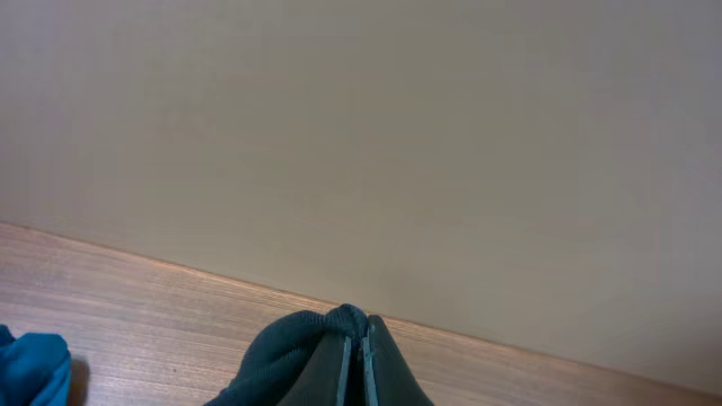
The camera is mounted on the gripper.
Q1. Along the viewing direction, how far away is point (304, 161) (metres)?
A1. 0.450 metres

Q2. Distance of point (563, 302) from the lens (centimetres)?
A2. 57.5 centimetres

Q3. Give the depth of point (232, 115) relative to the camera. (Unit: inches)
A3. 16.4 inches

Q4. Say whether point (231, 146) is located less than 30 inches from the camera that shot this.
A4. Yes

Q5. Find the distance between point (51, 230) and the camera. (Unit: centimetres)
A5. 55.5 centimetres

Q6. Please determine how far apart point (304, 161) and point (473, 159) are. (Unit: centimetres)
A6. 20.3 centimetres

